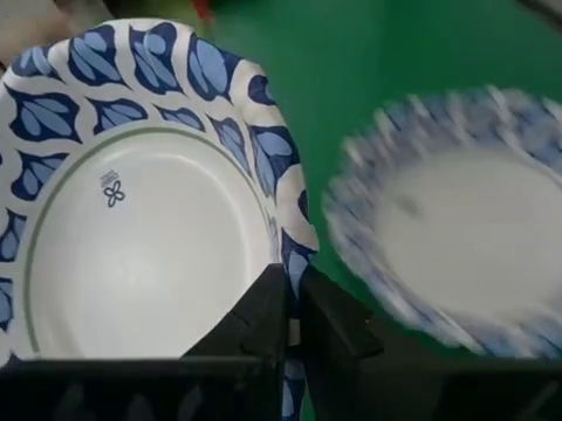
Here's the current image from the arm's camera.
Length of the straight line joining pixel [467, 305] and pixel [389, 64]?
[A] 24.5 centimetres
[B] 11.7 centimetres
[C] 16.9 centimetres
A
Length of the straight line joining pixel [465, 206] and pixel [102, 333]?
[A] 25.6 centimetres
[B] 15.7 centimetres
A
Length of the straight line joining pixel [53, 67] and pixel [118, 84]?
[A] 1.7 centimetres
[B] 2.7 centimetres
B
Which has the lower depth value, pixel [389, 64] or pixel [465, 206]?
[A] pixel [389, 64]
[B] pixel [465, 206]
B
